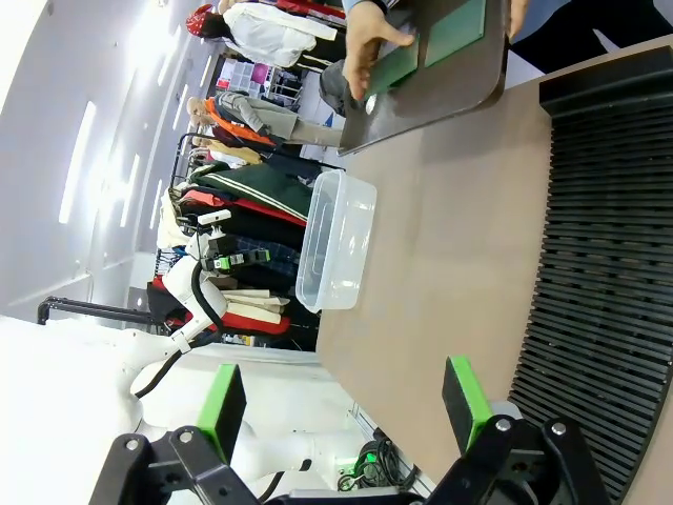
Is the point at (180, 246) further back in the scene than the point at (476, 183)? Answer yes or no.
yes
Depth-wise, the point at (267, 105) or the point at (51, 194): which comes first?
the point at (51, 194)
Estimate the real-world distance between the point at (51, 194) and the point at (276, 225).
~6.5 ft
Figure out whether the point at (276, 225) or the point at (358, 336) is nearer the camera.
the point at (358, 336)
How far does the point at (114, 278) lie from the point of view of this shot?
~15.8 ft
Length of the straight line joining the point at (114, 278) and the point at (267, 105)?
~11.4 ft
